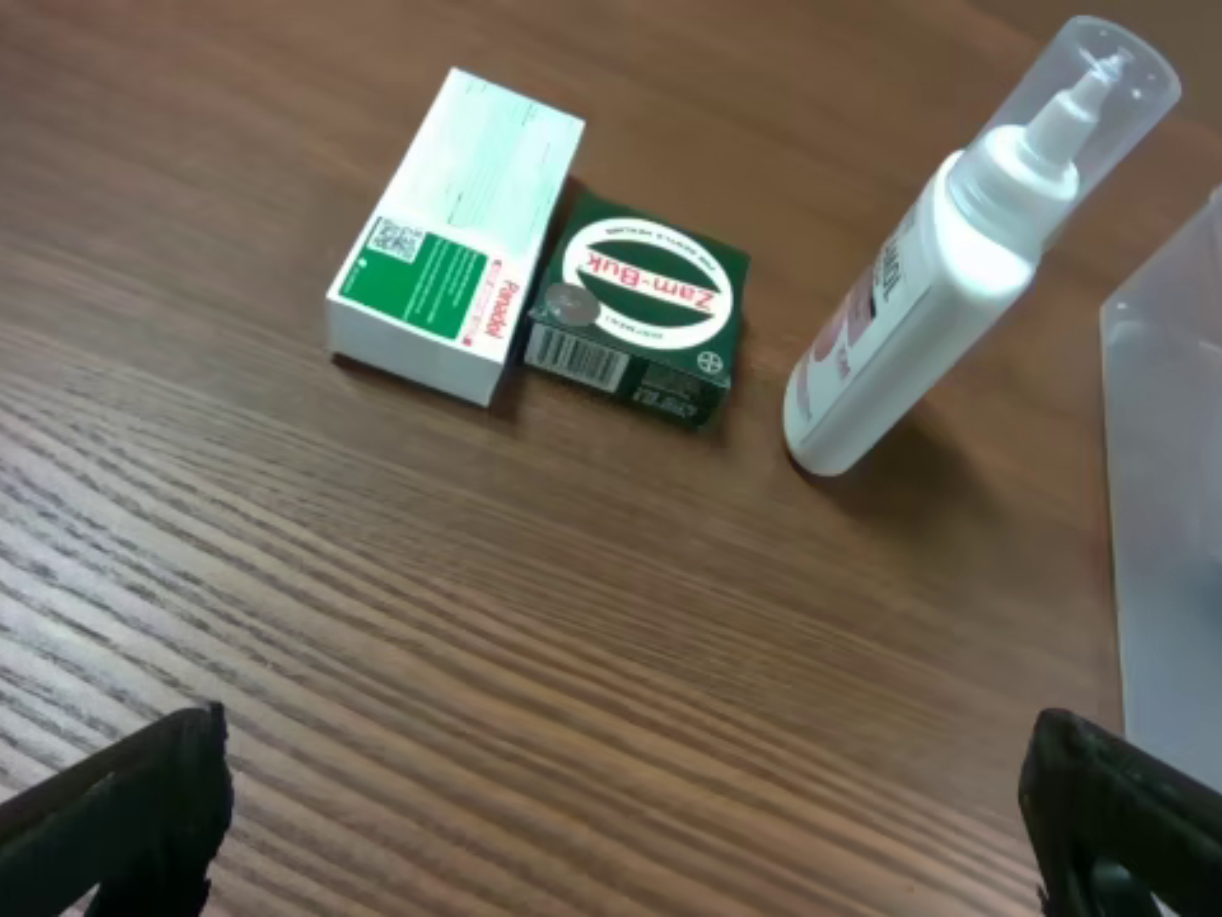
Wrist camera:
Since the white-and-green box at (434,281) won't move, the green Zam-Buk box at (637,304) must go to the left in the image to meet it.
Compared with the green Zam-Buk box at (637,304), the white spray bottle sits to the right in the photo.
